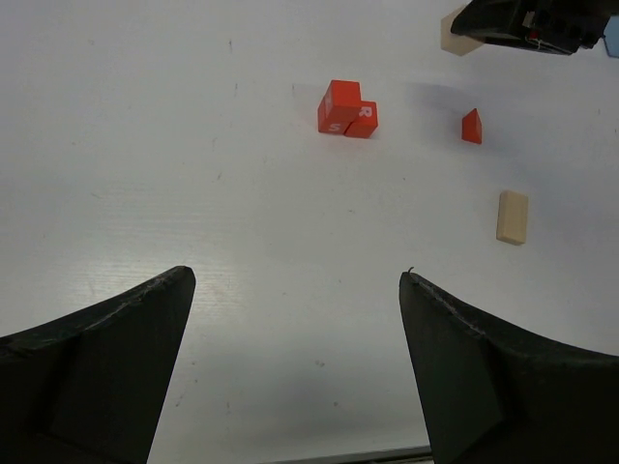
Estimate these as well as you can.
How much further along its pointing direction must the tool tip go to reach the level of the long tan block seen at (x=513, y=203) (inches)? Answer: 9 inches
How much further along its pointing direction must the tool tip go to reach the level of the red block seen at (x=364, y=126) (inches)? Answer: 10 inches
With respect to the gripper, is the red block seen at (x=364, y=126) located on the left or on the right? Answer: Right
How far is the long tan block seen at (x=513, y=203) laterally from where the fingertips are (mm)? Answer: Right by 244 millimeters
